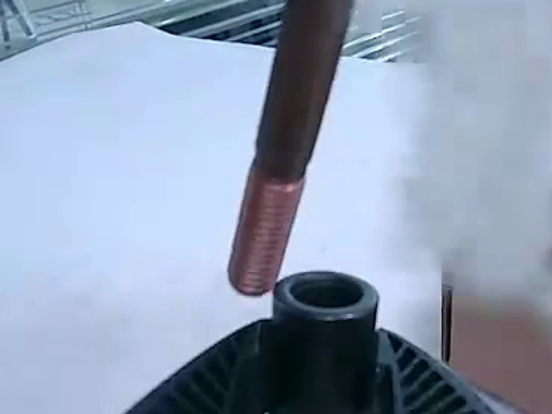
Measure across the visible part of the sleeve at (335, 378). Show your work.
True size ≈ 2.0 cm
Edge pixels: (269, 378), (375, 378)
Size in the image = 375 - 269 = 106 px
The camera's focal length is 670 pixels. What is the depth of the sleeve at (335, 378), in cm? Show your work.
Depth = focal length * true size / size in the image = 670 * 2.0 / 106 = 12.6 cm
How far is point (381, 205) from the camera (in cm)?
33.3
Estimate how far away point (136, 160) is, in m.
0.406
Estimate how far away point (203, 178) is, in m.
0.376
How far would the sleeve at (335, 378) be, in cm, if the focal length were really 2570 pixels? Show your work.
Depth = focal length * true size / size in the image = 2570 * 2.0 / 106 = 48.5 cm
